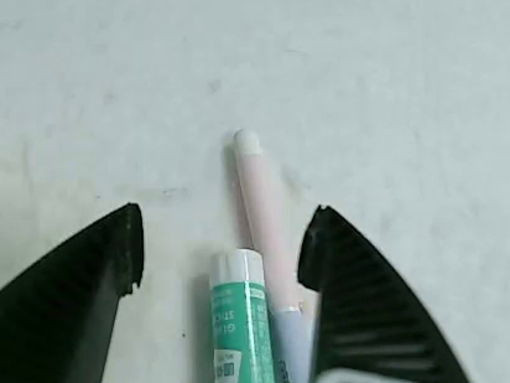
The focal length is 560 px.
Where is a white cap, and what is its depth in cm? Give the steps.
Location: (239, 265)
Endpoints: (212, 268), (262, 266)
Span in the image = sqrt((262 - 212)^2 + (268 - 266)^2) = 50 px
True span: about 2.3 cm
Distance = focal length * true span / span in the image = 560 * 2.3 / 50 = 25.8 cm
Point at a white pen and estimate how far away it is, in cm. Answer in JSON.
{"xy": [291, 329], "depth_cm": 25.8}
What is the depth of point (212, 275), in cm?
26.1
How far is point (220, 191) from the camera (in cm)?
29.9
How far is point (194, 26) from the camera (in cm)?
37.2
